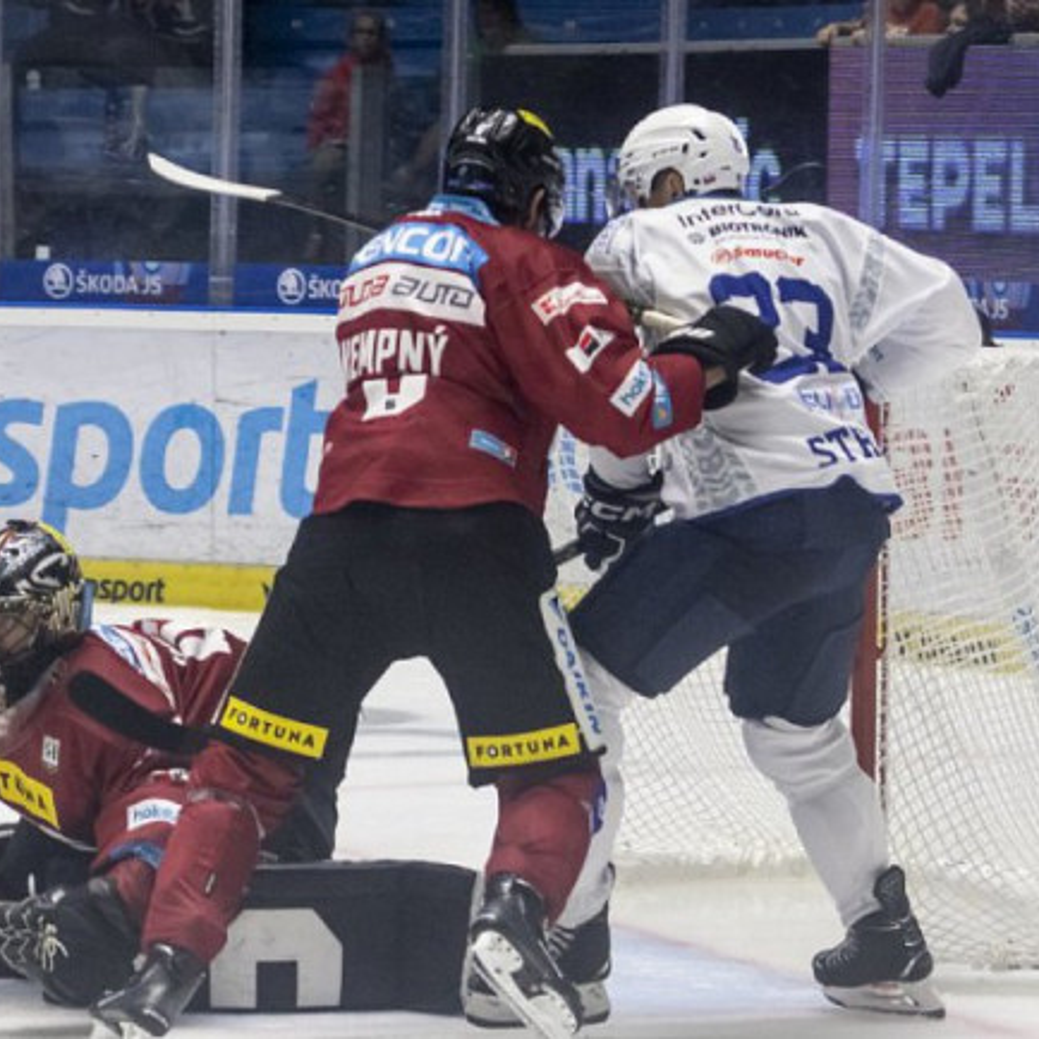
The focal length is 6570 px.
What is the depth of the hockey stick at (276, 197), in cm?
1046.1
